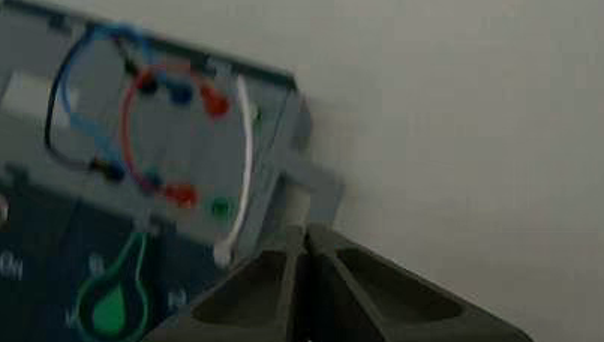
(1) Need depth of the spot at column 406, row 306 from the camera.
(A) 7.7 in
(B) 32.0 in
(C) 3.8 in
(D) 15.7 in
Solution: (C) 3.8 in
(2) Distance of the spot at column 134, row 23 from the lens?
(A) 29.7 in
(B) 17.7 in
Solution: (B) 17.7 in
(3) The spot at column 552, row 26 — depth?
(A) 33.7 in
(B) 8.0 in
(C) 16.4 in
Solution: (C) 16.4 in
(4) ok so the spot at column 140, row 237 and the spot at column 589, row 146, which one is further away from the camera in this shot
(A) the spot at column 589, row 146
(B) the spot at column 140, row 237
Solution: (A) the spot at column 589, row 146
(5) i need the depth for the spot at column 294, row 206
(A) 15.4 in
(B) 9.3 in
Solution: (A) 15.4 in
